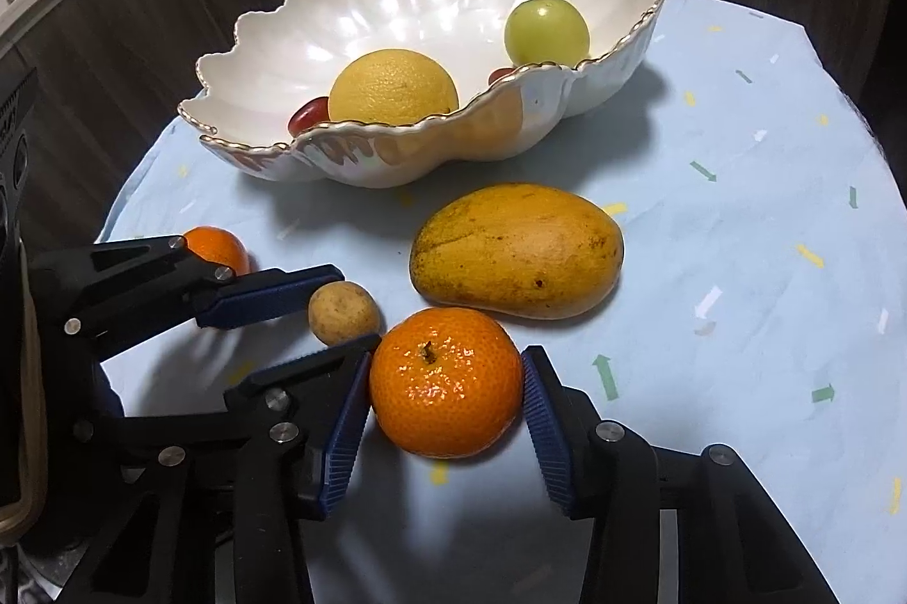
Measure the width of the mango from the image. A rough figure will do.
Answer: ~2 inches
Roughly how far is the light-blue patterned cloth @ <767, 322> from the small orange @ <444, 379> in the actual scene? A rough figure will do.
Answer: ~5 inches
Estimate the actual length of the mango. A rough figure will do.
Answer: ~3 inches
Quick check: the small orange @ <444, 379> wider than 1 inch?
Answer: yes
